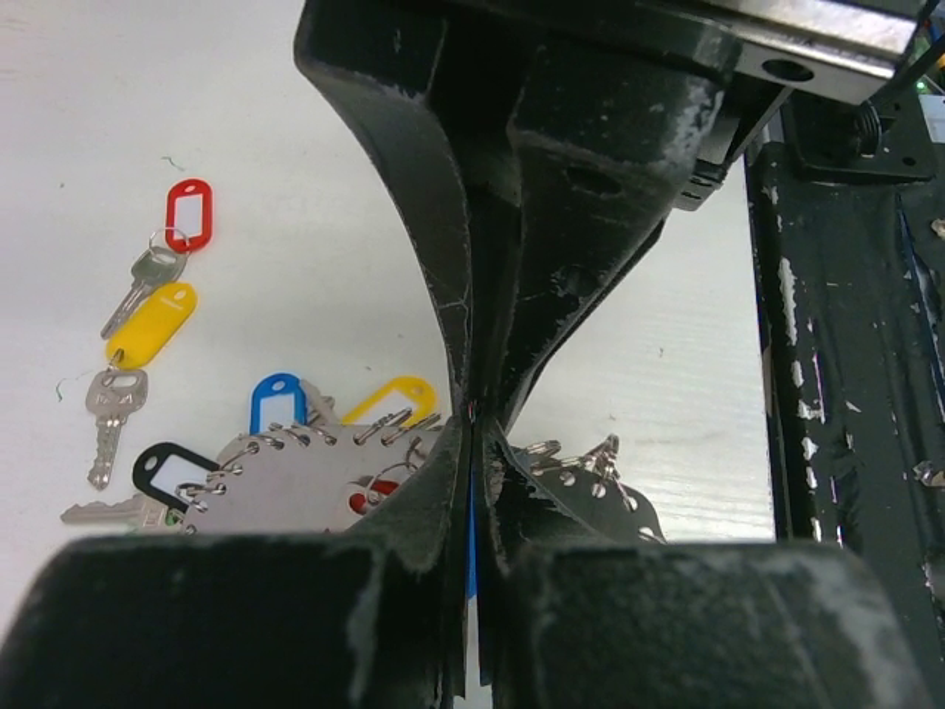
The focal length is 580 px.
To move the red tag at (x=188, y=222) away from the middle of the image, do I slide it left or right?
a. right
b. left
b
A card covers exactly one half of the image, left or right. Which half must it be if the blue-tagged key at (x=276, y=395) is showing?
a. right
b. left
a
